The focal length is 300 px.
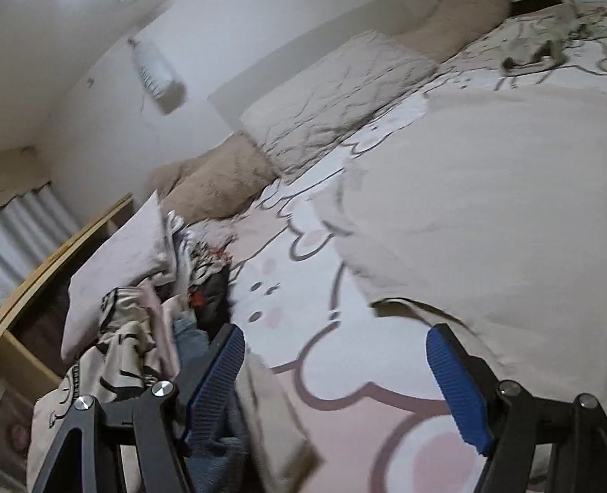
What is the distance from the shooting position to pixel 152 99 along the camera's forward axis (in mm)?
1110

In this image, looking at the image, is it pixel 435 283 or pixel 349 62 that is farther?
pixel 349 62

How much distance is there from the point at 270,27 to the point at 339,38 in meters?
0.333

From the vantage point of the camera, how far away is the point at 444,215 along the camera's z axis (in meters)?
0.318

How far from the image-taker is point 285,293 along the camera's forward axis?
1.404 ft

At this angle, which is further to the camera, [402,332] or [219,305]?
[219,305]

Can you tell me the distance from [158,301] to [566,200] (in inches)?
17.90

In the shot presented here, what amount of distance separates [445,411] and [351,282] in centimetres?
20.0

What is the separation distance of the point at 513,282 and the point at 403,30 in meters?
1.502

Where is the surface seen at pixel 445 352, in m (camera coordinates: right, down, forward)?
(0.050, 0.038, 0.091)

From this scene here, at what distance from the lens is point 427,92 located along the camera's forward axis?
0.708 metres

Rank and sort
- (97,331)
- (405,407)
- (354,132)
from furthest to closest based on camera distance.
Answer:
(354,132)
(97,331)
(405,407)

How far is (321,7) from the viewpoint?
1096 millimetres

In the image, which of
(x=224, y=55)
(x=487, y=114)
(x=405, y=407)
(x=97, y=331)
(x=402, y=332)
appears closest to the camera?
(x=405, y=407)

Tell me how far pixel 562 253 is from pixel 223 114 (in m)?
1.334

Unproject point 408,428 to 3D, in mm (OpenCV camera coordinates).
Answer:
(70, 126, 168)

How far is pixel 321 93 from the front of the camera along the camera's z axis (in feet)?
2.850

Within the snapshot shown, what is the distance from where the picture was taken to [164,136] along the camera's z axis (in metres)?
1.192

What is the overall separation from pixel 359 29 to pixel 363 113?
770 mm

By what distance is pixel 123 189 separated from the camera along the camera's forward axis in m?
1.228

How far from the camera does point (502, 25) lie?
776mm

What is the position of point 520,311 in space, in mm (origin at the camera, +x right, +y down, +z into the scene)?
(161, 49, 174)

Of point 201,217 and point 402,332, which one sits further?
point 201,217
